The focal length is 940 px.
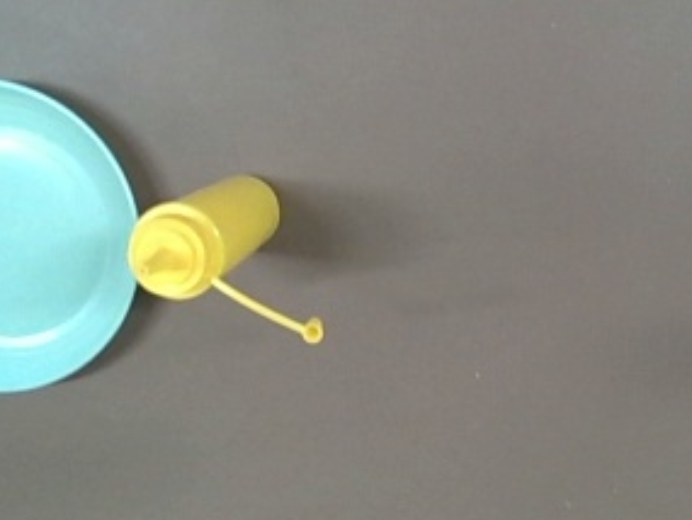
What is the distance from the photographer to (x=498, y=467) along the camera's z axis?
2.015 feet

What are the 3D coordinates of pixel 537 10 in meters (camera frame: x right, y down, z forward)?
(0.115, -0.150, 0.551)

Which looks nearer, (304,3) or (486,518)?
(304,3)

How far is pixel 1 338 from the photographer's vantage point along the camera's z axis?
2.076 ft

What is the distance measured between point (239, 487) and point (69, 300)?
0.544 feet

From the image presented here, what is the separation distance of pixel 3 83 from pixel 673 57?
0.405 meters

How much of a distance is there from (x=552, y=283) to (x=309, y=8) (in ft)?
0.742

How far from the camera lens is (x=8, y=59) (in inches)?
23.67

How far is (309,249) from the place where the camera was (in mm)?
599

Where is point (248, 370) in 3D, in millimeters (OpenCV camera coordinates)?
(-62, 71, 622)

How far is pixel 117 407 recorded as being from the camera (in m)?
0.640

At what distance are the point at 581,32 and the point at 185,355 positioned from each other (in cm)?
32.4

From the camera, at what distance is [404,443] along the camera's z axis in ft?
2.031

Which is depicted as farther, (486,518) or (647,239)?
(486,518)

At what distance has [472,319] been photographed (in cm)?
59.5

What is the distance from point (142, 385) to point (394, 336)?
0.559 ft

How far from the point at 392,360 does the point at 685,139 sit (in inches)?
9.05

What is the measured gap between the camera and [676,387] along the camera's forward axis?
587 mm

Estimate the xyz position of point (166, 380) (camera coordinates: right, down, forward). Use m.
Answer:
(-0.116, 0.078, 0.632)

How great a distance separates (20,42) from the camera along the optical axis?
23.54 inches

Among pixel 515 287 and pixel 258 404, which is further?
pixel 258 404
